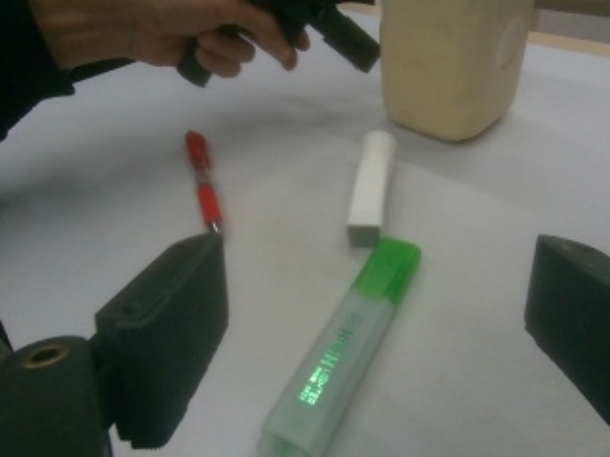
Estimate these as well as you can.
<question>Is it the point at (x=481, y=138) or the point at (x=237, y=82) that's farther from the camera? Use a full sentence.</question>
<answer>Comparing how far the point at (x=481, y=138) and the point at (x=237, y=82) are from the camera, the farther is the point at (x=237, y=82).</answer>
<question>Distance, the point at (x=60, y=122) to the point at (x=433, y=267)? Use a full sentence.</question>
<answer>A string stretched from the point at (x=60, y=122) to the point at (x=433, y=267) would measure 38.2 centimetres.</answer>
<question>whether the point at (x=490, y=56) is farther from the viewer than the point at (x=46, y=111)
Answer yes or no.</question>
<answer>no</answer>
<question>Of the point at (x=433, y=267) and the point at (x=447, y=372), which lies nearer to the camera? Use a full sentence.</question>
<answer>Comparing the point at (x=433, y=267) and the point at (x=447, y=372), the smaller distance from the camera belongs to the point at (x=447, y=372).</answer>
